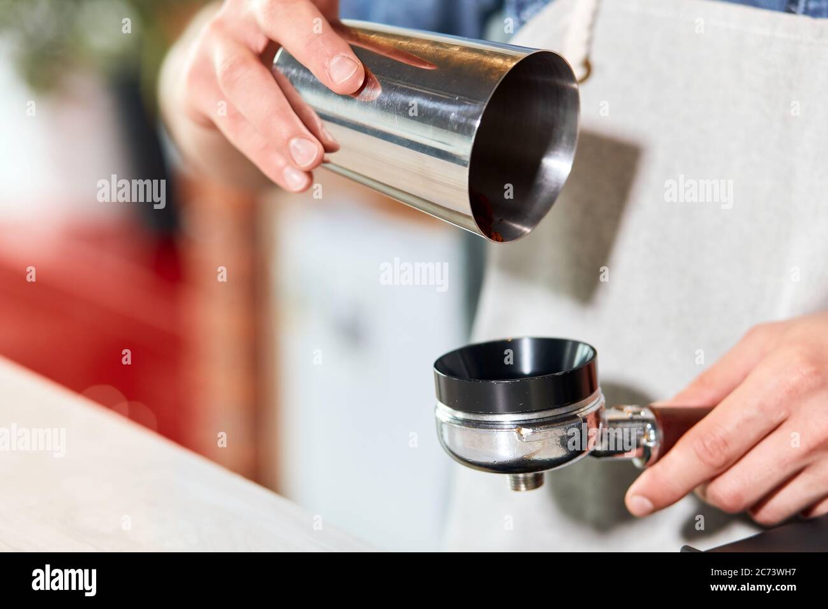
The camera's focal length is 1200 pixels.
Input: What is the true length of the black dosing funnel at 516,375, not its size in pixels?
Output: 0.06 meters
